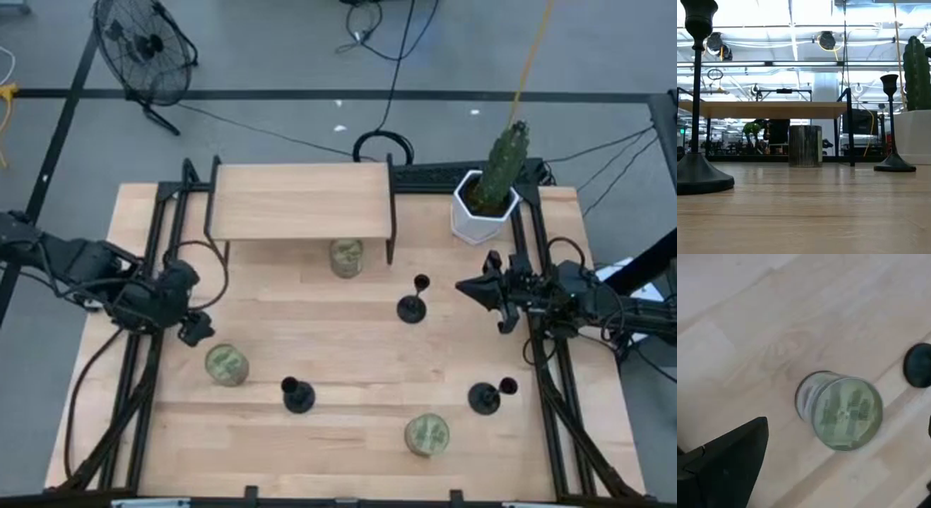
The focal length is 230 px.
> distance gripper fingertips→the greenish-gold tin @ (841, 409)? A rough figure will do.
11 centimeters
